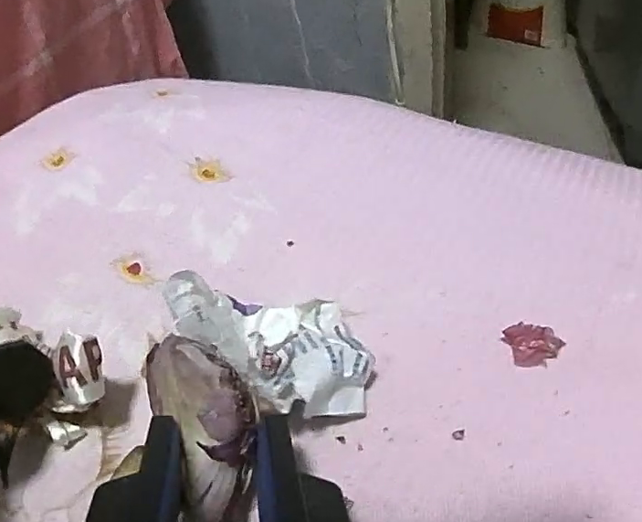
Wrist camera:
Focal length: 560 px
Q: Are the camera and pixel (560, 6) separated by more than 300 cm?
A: No
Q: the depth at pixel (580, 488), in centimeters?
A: I'd say 11.2 cm.
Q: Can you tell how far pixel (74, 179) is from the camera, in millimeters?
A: Pixel (74, 179) sits about 202 mm away.
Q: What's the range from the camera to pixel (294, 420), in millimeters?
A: 136 mm from the camera.
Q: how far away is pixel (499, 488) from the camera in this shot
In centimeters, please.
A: Maybe 11.6 cm.
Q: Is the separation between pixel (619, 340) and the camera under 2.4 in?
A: No
